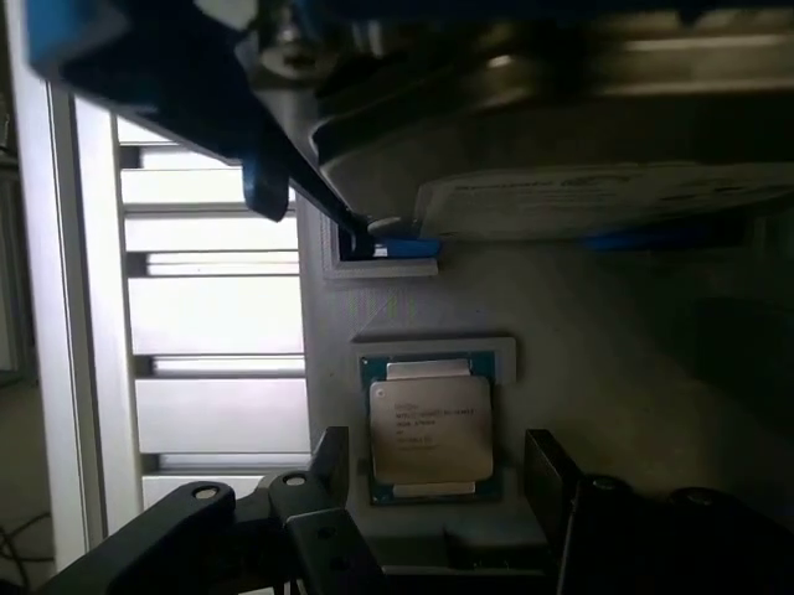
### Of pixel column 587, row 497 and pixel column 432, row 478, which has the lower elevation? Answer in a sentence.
Pixel column 432, row 478 is lower.

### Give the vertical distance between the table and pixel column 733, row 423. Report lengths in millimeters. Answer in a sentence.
Its height is 0 mm.

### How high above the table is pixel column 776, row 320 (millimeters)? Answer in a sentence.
It's 37 mm up.

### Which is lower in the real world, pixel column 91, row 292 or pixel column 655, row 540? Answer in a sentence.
Pixel column 91, row 292 is lower.

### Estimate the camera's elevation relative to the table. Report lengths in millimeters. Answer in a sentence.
The camera is at 180 mm.

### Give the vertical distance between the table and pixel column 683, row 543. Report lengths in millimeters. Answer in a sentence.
It's 94 mm up.

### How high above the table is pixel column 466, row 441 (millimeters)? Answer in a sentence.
It's 16 mm up.

